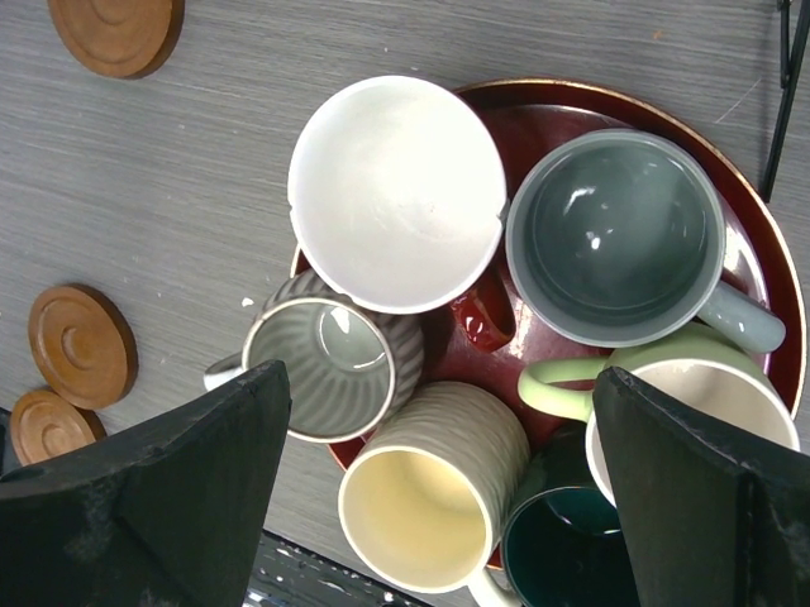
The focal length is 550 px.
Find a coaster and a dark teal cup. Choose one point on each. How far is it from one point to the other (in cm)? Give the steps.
Coaster: at (84, 347), depth ≈ 45.9 cm
Dark teal cup: at (567, 568), depth ≈ 31.7 cm
Difference in the image plane ≈ 39.7 cm
Depth difference = 45.9 − 31.7 = 14.2 cm
Straight-line distance = √(difference in the image plane² + depth difference²) = √(39.7² + 14.2²) = 42.2 cm
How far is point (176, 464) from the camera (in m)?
0.09
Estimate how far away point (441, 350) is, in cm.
36.1
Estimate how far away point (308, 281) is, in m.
0.30
